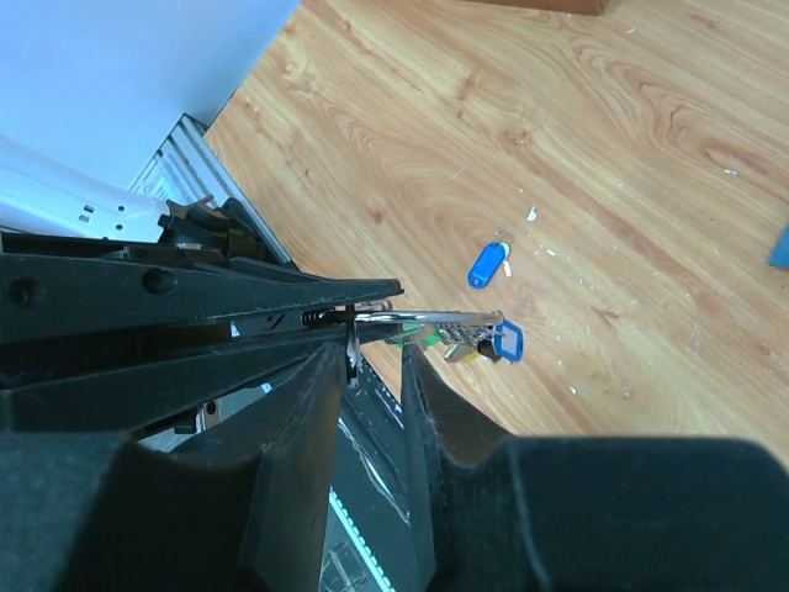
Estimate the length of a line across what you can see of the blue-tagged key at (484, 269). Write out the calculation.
Actual size ≈ 5.0 cm
Endpoints: (473, 286), (502, 243)
Size in pixels = √((502 - 473)² + (286 - 243)²) = 52 px
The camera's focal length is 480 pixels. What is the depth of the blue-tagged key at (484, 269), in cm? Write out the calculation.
Distance = focal length × actual size / size in pixels = 480 × 5.0 / 52 = 46.2 cm
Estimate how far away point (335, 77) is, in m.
0.616
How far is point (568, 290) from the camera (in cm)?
43.0
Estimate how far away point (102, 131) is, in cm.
70.7
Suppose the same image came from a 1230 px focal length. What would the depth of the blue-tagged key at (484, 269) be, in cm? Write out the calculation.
Distance = focal length × actual size / size in pixels = 1230 × 5.0 / 52 = 118.3 cm
